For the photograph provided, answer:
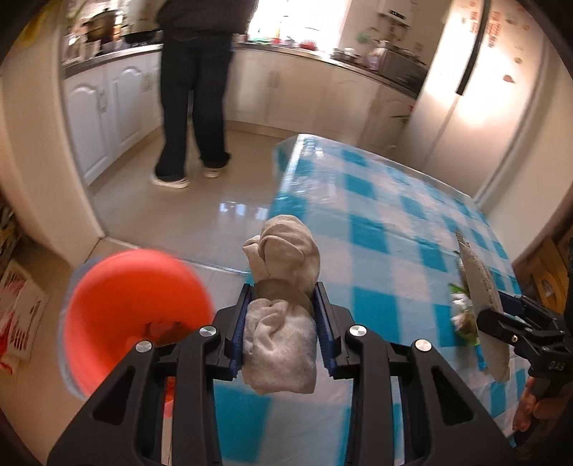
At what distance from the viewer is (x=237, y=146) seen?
1529mm

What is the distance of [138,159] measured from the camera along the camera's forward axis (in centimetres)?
119.6

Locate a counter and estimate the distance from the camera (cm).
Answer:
[297, 50], 118.4 cm

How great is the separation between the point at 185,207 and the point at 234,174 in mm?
400

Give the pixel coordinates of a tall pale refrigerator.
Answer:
(476, 90)

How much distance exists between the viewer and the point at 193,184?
3.752ft

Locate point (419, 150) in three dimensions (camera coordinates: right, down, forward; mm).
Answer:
(780, -482, 1022)

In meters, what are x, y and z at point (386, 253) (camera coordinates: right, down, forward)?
(0.124, 0.024, 0.245)

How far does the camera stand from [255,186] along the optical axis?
4.057 feet

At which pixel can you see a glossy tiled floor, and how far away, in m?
(201, 215), 1.006 m

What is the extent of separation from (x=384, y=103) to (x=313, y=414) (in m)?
1.881

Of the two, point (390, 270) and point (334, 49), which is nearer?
point (390, 270)

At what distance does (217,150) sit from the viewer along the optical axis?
1139mm

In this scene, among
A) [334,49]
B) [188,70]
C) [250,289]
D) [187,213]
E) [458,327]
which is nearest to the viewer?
[250,289]

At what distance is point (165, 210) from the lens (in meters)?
0.971

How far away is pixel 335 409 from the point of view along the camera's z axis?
120mm

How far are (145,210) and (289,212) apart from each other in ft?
3.224

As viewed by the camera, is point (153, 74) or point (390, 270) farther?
point (153, 74)

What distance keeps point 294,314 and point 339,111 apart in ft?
5.848

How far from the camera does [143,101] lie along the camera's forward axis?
1.070 metres
